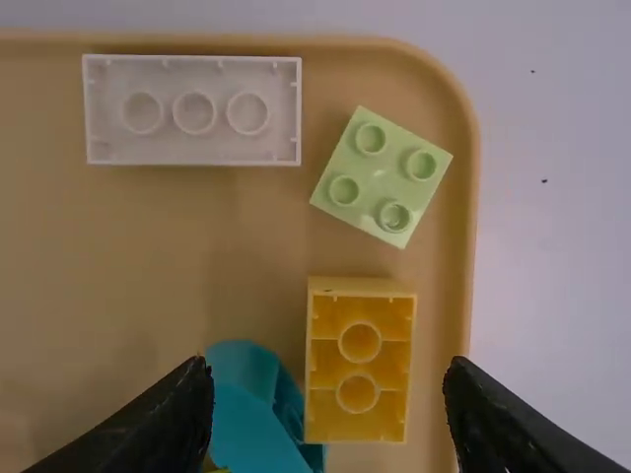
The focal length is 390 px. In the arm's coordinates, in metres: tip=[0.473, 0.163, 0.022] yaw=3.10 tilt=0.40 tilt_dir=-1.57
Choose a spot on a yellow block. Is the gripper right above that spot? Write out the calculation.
Yellow block: at (360, 317)
Going straight down, the gripper lands at: (327, 350)
Error right in the image ≈ 0.010 m
Error up in the image ≈ 0.010 m
Image right, in the arm's axes = (cos(yaw), sin(yaw)) = (cos(3.10), sin(3.10)) = (-0.999, 0.042)
Image up, in the arm's axes = (-sin(yaw), cos(yaw)) = (-0.042, -0.999)
Move = error right × image right + error up × image up = 0.010 × (-0.999, 0.042) + 0.010 × (-0.042, -0.999) = (-0.010, -0.010) m
New position = tip + move = (0.473, 0.163) + (-0.010, -0.010) = (0.463, 0.153) m
Distance to move = √((-0.010)² + (-0.010)²) = 0.014 m
Lined up (within 0.02 m)? 0.014 < 0.02, so yes
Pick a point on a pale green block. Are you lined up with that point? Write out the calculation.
Pale green block: at (382, 176)
Going straight down, the gripper lands at: (327, 350)
Error right in the image ≈ 0.016 m
Error up in the image ≈ 0.053 m
Image right, in the arm's axes = (cos(yaw), sin(yaw)) = (cos(3.10), sin(3.10)) = (-0.999, 0.042)
Image up, in the arm's axes = (-sin(yaw), cos(yaw)) = (-0.042, -0.999)
Move = error right × image right + error up × image up = 0.016 × (-0.999, 0.042) + 0.053 × (-0.042, -0.999) = (-0.018, -0.052) m
New position = tip + move = (0.473, 0.163) + (-0.018, -0.052) = (0.455, 0.111) m
Distance to move = √((-0.018)² + (-0.052)²) = 0.055 m
Lined up (within 0.02 m)? 0.055 ≥ 0.02, so no
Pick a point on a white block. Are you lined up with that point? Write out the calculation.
White block: at (187, 110)
Going straight down, the gripper lands at: (327, 350)
Error right in the image ≈ -0.042 m
Error up in the image ≈ 0.073 m
Image right, in the arm's axes = (cos(yaw), sin(yaw)) = (cos(3.10), sin(3.10)) = (-0.999, 0.042)
Image up, in the arm's axes = (-sin(yaw), cos(yaw)) = (-0.042, -0.999)
Move = error right × image right + error up × image up = -0.042 × (-0.999, 0.042) + 0.073 × (-0.042, -0.999) = (0.039, -0.075) m
New position = tip + move = (0.473, 0.163) + (0.039, -0.075) = (0.512, 0.088) m
Distance to move = √(0.039² + (-0.075)²) = 0.085 m
Lined up (within 0.02 m)? 0.085 ≥ 0.02, so no
